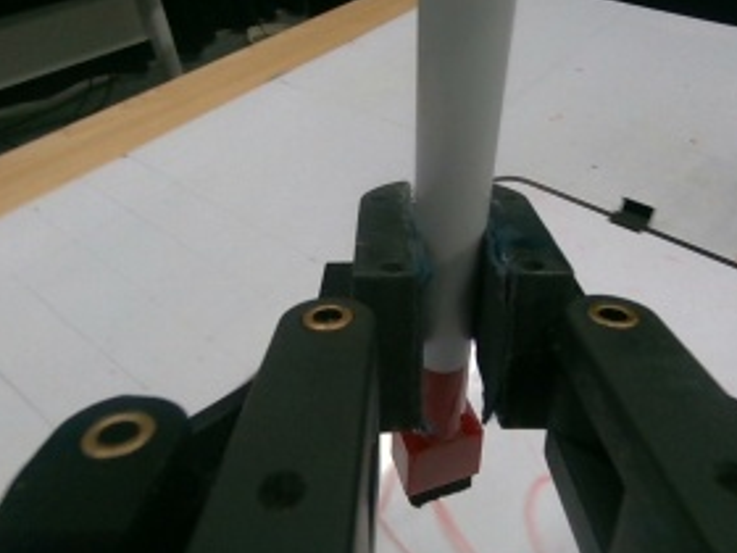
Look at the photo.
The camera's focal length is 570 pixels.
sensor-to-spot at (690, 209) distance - 28 centimeters
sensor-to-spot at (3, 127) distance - 148 centimeters
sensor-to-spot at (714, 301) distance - 23 centimeters
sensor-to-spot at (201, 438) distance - 7 centimeters
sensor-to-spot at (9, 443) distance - 21 centimeters
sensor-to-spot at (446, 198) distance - 9 centimeters
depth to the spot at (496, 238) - 9 centimeters
